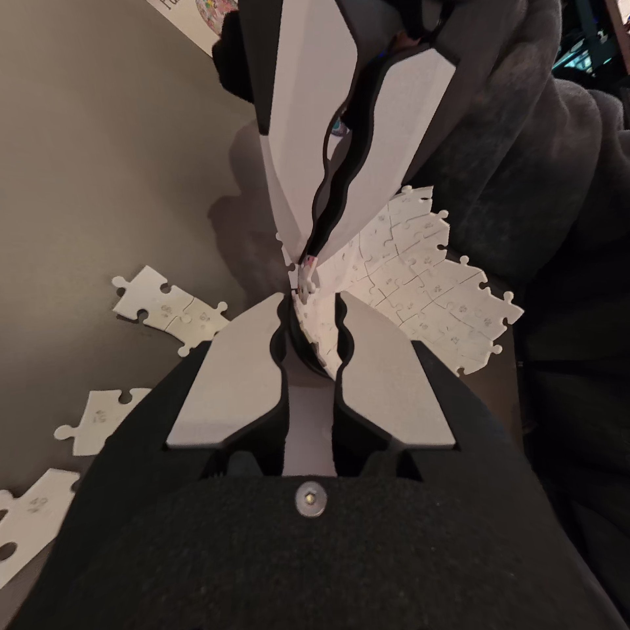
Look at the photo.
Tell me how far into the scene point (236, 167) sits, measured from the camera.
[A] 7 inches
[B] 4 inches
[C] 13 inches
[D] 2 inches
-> A
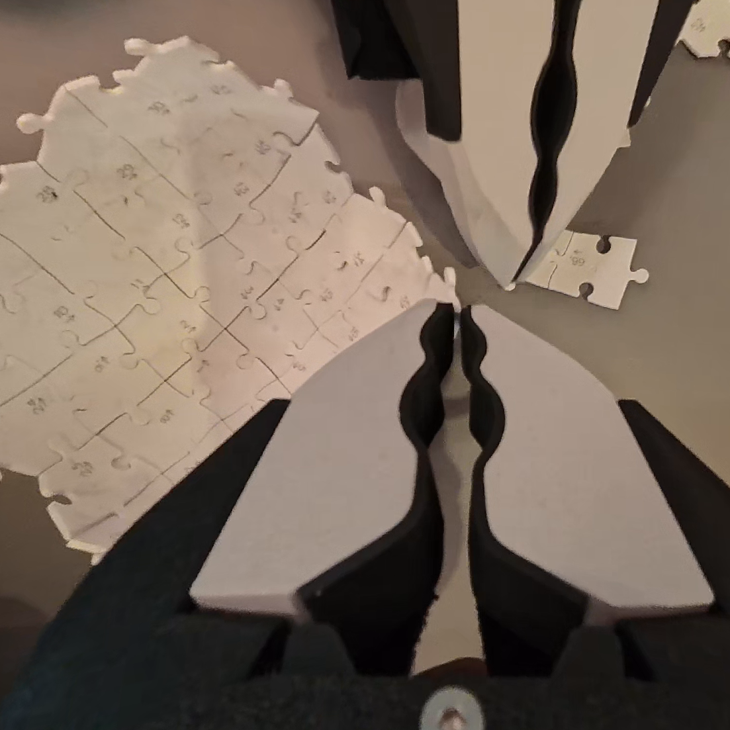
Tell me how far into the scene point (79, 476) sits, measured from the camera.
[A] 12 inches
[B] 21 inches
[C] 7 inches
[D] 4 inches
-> C
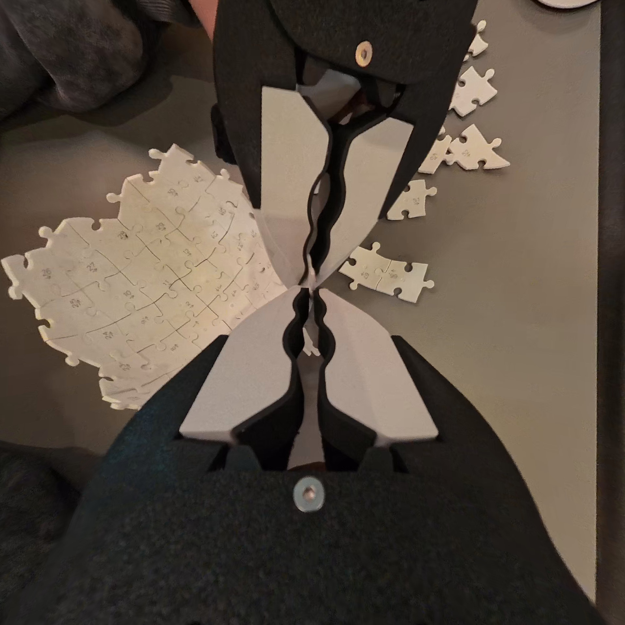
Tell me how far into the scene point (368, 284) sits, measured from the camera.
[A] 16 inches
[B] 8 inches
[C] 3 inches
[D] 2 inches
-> B
